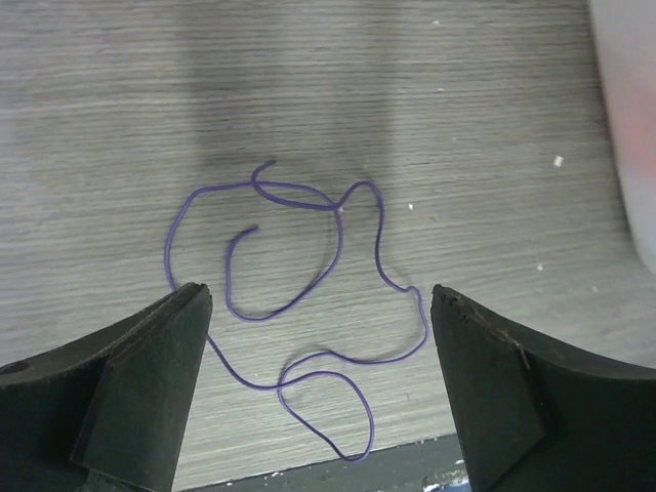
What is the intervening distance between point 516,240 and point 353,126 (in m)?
0.112

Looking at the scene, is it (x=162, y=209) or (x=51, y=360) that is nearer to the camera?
(x=51, y=360)

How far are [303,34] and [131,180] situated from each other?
0.088 metres

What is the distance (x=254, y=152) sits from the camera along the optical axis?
166 mm

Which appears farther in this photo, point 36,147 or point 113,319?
point 113,319

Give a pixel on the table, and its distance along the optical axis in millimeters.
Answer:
(461,103), 177 millimeters

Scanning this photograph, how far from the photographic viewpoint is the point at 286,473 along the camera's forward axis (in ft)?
0.837

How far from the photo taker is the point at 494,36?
16.8 cm

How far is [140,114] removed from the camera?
5.93 inches

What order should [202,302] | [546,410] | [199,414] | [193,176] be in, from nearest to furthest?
[546,410] → [202,302] → [193,176] → [199,414]

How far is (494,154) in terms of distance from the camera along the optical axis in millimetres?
191

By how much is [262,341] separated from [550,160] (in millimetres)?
172

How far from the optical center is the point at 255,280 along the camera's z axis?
0.628 feet

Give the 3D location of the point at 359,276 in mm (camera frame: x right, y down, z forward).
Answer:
(15, 14, 204)

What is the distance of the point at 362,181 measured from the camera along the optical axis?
0.599ft

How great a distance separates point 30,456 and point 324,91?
0.477 ft

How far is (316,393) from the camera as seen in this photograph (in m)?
0.232

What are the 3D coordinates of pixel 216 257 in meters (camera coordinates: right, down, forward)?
(-0.051, 0.004, 0.182)
